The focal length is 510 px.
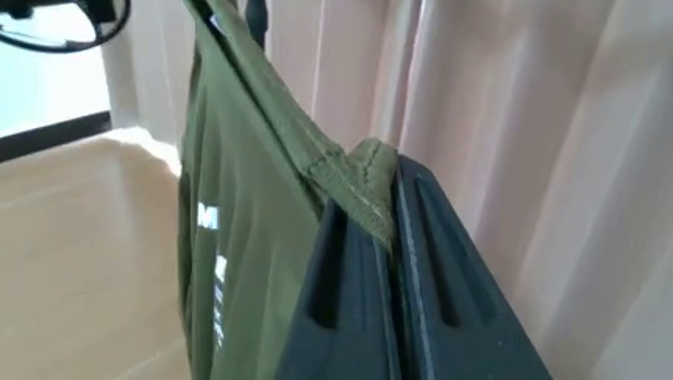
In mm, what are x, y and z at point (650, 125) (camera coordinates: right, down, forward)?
(397, -81, 627)

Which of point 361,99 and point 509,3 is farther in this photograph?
point 361,99

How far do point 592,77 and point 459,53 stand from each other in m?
0.19

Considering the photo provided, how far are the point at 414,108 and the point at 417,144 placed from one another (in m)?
0.07

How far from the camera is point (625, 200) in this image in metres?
0.68

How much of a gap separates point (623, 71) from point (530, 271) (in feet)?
1.17

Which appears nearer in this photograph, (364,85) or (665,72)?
(665,72)

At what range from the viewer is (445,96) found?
31.38 inches

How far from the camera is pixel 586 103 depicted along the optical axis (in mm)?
676

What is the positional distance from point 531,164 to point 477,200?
0.11 m

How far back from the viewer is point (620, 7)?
603 millimetres

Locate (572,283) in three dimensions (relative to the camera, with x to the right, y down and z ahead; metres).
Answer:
(0.372, 0.147, 0.786)

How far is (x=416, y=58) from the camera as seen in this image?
781 millimetres

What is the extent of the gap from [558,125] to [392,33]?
0.940ft

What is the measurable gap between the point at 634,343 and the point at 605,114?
37.7cm

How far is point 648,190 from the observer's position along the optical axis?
66.3cm

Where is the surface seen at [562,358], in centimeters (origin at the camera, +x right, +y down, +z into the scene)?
(39.6, 29.4, 87.0)

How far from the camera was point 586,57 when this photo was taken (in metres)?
0.66

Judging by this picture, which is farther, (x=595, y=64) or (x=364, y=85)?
(x=364, y=85)

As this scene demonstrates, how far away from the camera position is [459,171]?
83.1cm

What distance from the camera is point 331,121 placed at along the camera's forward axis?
0.94 metres
